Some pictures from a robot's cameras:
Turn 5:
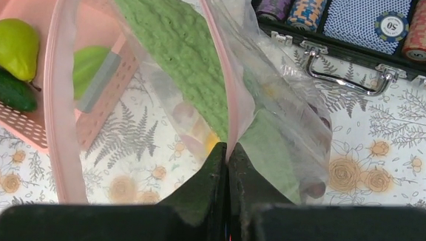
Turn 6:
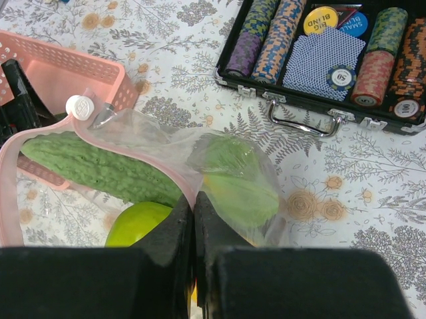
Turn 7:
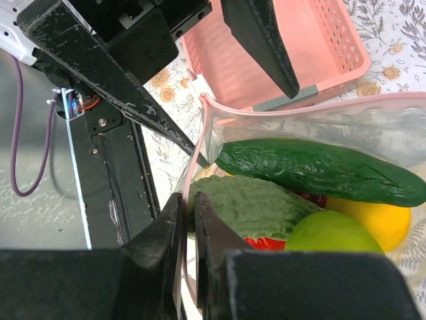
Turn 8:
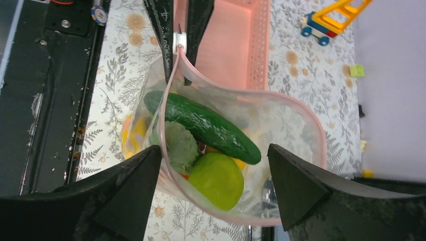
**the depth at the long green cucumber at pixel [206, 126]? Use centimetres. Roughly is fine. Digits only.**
20

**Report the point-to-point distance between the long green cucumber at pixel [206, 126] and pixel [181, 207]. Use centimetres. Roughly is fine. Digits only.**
30

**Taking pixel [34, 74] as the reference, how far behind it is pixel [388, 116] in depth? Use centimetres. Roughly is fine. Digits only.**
19

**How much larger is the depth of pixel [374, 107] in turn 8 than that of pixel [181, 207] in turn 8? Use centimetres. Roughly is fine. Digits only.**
18

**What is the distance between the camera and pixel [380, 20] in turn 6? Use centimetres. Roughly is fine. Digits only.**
43

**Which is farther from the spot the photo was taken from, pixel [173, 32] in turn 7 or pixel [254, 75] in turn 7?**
pixel [254, 75] in turn 7

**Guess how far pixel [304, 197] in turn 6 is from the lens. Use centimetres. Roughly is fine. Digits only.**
42

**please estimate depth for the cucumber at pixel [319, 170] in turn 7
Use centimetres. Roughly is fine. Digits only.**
18

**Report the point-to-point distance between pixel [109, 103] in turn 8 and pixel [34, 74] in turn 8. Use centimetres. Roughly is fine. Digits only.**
13

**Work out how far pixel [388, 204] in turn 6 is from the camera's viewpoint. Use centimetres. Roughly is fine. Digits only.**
40

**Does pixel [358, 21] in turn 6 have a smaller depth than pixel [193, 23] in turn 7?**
no

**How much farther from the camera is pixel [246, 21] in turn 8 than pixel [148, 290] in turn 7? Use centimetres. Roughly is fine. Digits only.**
52

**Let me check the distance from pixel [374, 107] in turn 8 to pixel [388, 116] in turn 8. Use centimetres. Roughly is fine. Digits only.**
5

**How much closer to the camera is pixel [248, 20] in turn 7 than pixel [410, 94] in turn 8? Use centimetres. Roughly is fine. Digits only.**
38

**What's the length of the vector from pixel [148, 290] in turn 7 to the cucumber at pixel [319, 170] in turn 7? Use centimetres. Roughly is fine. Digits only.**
16

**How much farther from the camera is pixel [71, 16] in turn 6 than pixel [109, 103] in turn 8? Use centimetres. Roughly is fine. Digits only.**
16

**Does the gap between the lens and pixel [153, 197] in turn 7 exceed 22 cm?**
yes

